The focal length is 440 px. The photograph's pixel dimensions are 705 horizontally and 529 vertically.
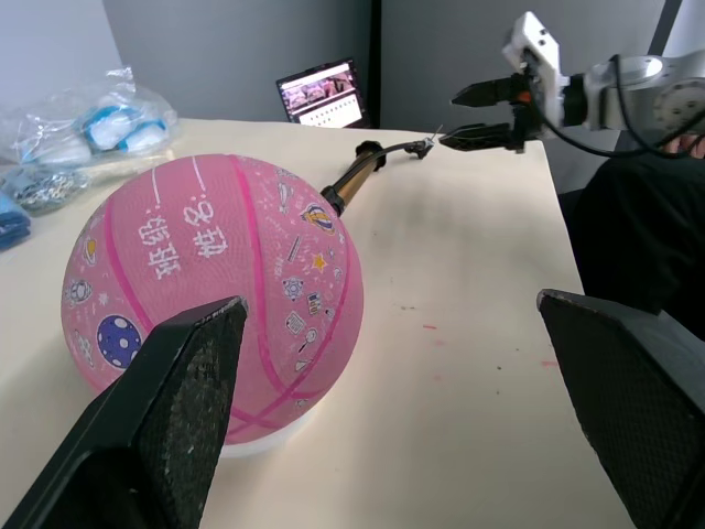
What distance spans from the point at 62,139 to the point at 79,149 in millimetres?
27

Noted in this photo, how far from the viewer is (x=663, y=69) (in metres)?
0.368

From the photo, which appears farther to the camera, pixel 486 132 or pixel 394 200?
pixel 394 200

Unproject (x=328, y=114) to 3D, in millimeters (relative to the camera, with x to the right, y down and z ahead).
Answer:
(-64, -405, 1151)

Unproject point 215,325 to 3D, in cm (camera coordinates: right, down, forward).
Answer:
(-2.6, 1.1, 8.2)

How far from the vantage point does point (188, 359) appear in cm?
6.9

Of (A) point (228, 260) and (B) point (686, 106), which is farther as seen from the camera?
(B) point (686, 106)

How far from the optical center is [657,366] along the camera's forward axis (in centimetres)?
6.3

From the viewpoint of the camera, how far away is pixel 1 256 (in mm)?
459

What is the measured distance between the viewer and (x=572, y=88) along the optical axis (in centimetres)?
40.8

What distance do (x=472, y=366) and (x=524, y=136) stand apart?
0.819ft

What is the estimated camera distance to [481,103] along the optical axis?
0.459m

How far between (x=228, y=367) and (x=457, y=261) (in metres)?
0.368

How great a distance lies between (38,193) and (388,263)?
44.4 centimetres

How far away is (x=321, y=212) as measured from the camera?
232 millimetres

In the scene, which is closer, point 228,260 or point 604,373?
point 604,373

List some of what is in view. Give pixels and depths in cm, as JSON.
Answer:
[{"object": "ball", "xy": [253, 265], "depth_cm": 19.5}, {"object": "laptop", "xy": [323, 90], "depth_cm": 112.7}]

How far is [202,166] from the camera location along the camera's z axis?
0.708 feet
